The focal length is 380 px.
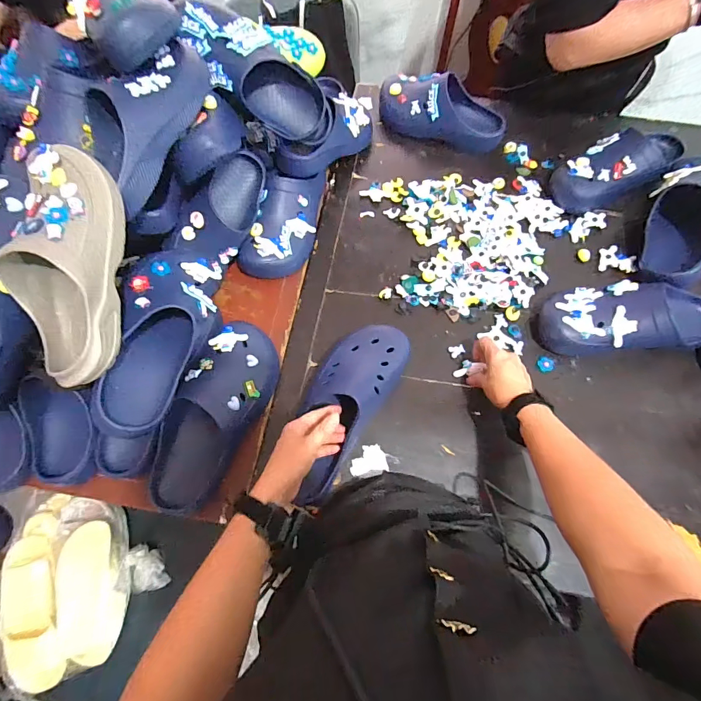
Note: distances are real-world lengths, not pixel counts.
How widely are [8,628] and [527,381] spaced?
3.633ft

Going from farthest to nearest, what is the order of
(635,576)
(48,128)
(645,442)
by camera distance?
1. (645,442)
2. (48,128)
3. (635,576)

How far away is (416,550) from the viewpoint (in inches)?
14.36

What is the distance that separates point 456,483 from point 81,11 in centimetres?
82.9

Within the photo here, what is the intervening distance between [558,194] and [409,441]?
569 mm

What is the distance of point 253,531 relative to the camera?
419 mm

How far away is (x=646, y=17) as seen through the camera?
605mm

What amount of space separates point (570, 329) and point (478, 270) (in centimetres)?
18.7

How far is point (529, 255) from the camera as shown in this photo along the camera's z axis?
72.6cm

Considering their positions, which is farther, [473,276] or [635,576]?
[473,276]

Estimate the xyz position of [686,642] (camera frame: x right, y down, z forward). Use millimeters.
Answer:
(241, 210, 276)

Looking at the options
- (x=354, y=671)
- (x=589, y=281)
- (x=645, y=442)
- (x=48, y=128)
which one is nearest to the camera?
(x=354, y=671)

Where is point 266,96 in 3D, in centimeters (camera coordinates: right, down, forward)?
(-14.6, -44.2, 66.7)

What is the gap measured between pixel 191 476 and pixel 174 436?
0.217ft

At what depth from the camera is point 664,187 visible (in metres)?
0.704

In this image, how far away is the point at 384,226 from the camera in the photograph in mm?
759

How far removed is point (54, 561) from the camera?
810mm

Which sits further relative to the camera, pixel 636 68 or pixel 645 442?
pixel 636 68

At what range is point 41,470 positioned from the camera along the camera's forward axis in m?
0.573

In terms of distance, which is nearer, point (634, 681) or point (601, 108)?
point (634, 681)

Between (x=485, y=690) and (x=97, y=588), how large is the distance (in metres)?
0.864

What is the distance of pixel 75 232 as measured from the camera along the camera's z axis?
431 millimetres

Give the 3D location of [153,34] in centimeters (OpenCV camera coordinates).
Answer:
(-26.5, -42.3, 51.5)
